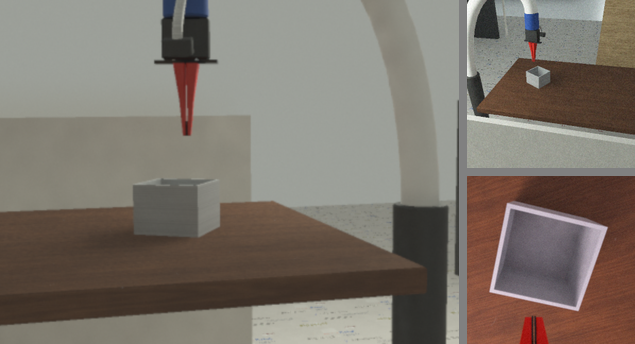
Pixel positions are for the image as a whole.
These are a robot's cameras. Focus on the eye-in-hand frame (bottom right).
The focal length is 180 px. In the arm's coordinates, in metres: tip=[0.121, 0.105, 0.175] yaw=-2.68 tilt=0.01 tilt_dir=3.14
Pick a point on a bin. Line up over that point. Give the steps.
Bin: at (546, 255)
Where the gripper would land: (532, 257)
Gap right in the picture ≈ 0.019 m
Gap up in the picture ≈ 0.003 m
Picture right, in the arm's axes = (cos(yaw), sin(yaw)) = (cos(-2.68), sin(-2.68)) = (-0.895, -0.445)
Picture up, in the arm's axes = (-sin(yaw), cos(yaw)) = (0.445, -0.895)
Move = gap right * picture right + gap up * picture up = 0.019 * (-0.895, -0.445) + 0.003 * (0.445, -0.895) = (-0.016, -0.011) m
New position = tip + move = (0.121, 0.105) + (-0.016, -0.011) = (0.105, 0.094) m
Distance to move = sqrt((-0.016)^2 + (-0.011)^2) = 0.019 m
Lined up before moving (within 0.02 m)? 0.019 < 0.02, so yes
